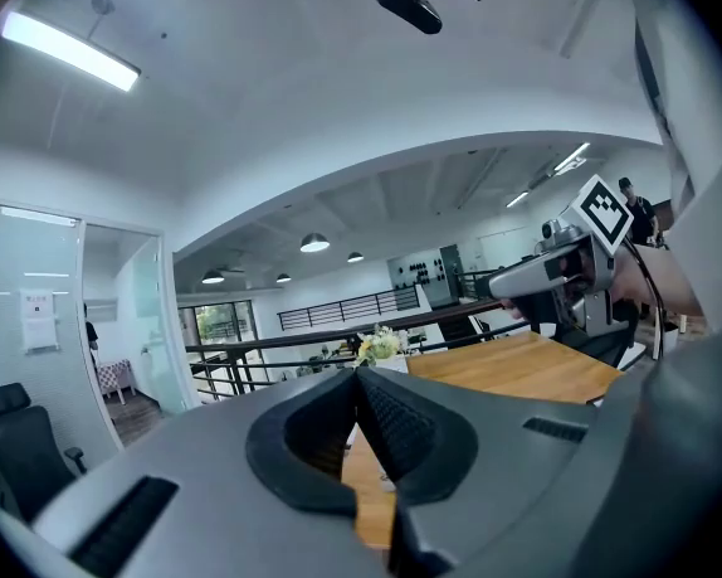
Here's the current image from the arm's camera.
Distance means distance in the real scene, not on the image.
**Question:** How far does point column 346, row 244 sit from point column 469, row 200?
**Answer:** 4.89 m

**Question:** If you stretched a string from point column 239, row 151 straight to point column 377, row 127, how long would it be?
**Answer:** 1.43 m

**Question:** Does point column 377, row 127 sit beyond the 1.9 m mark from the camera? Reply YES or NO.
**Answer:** NO

